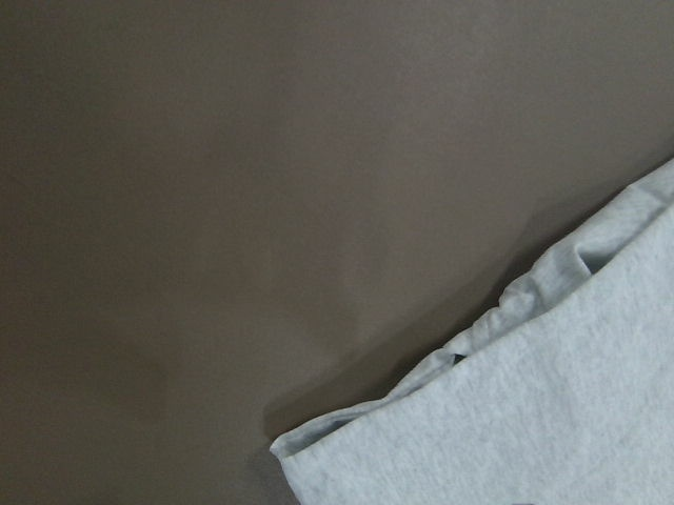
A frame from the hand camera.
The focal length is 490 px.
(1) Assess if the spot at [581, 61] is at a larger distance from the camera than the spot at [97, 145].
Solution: Yes.
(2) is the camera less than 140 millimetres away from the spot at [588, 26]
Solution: No.
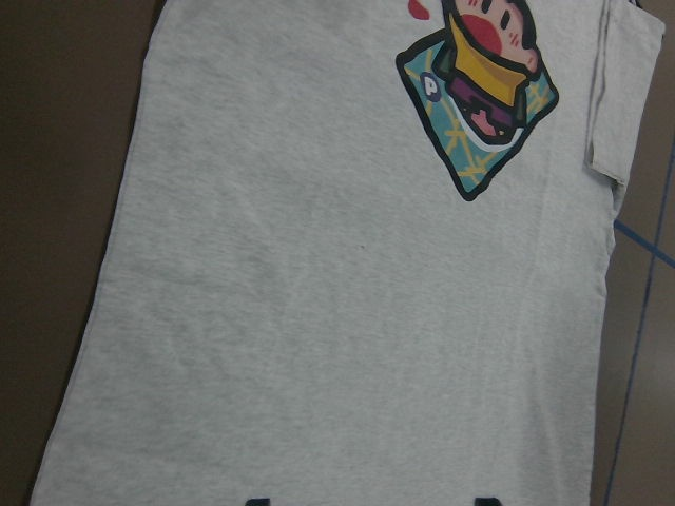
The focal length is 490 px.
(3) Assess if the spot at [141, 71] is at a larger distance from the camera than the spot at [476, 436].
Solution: No.
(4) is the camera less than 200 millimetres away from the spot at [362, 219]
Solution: No.
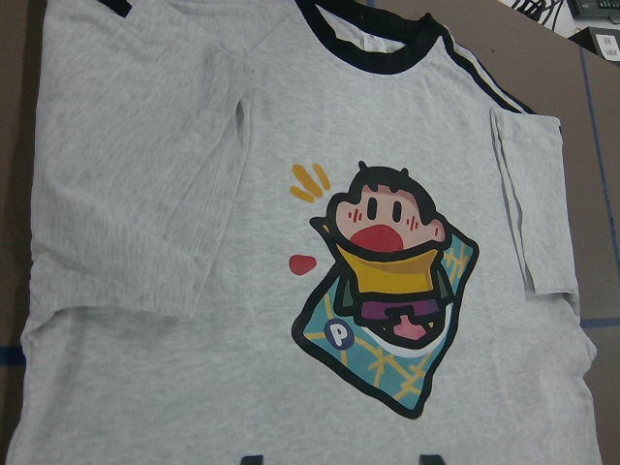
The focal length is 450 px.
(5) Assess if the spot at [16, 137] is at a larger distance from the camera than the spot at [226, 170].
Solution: No.
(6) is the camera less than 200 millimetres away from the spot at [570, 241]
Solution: No.
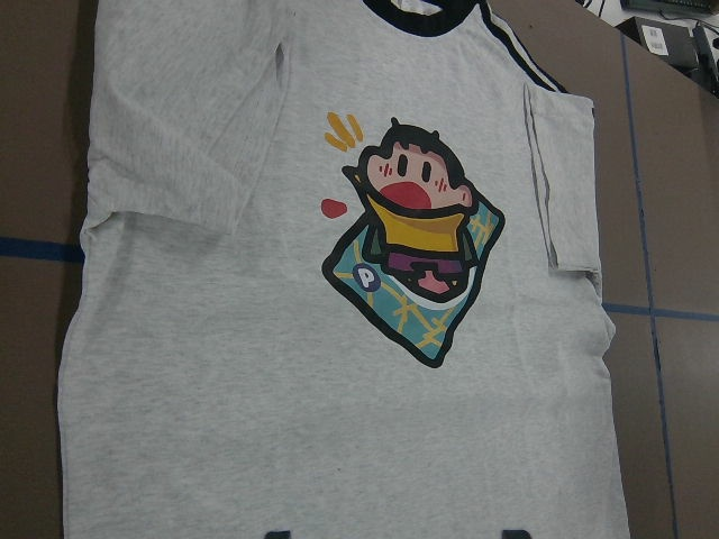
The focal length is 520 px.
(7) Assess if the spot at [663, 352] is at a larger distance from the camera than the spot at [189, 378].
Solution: Yes.
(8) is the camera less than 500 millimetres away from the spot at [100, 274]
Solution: Yes.
